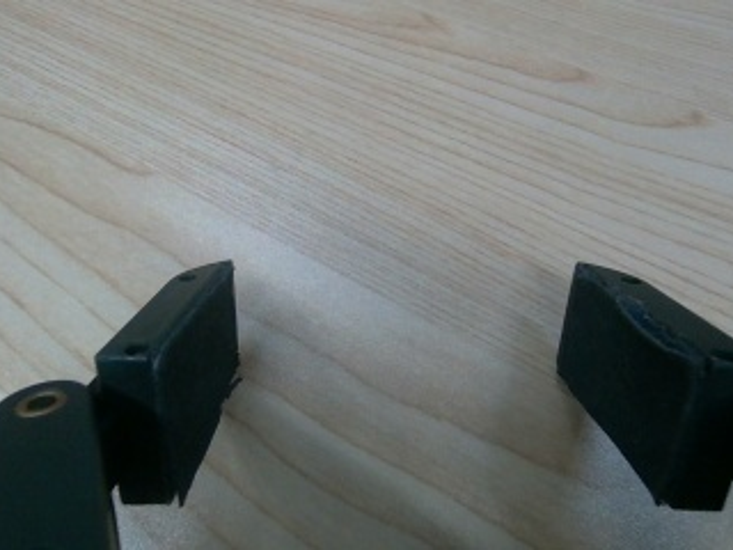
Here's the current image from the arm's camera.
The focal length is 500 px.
what depth is pixel (x=628, y=232) at
Use a full sentence.
From the lens, pixel (x=628, y=232) is about 122 mm away.
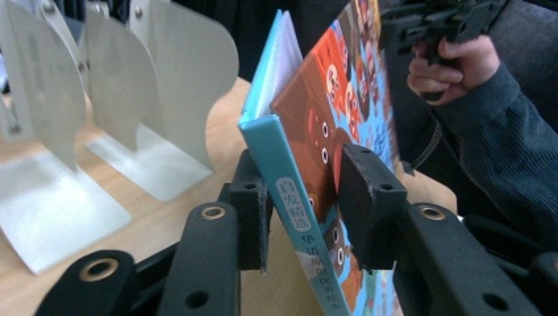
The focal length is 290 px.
what depth is pixel (x=34, y=145) at
Use a full sentence.
From the lens, pixel (x=34, y=145) is about 314 mm away.
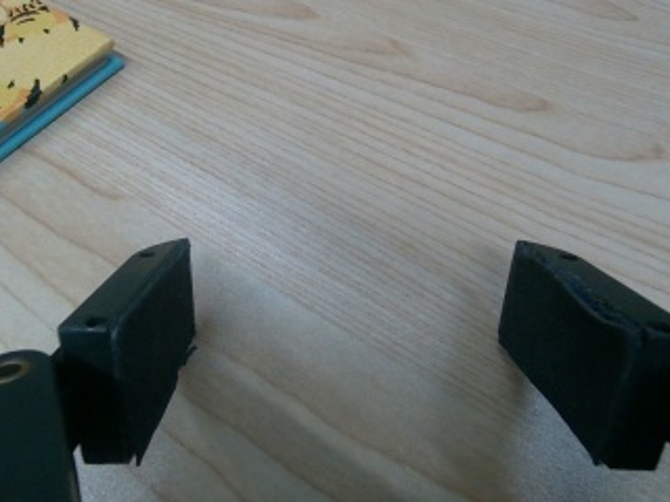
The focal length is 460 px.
what depth is pixel (x=273, y=36) at
Use a full sentence.
From the lens, pixel (x=273, y=36) is about 152 mm away.
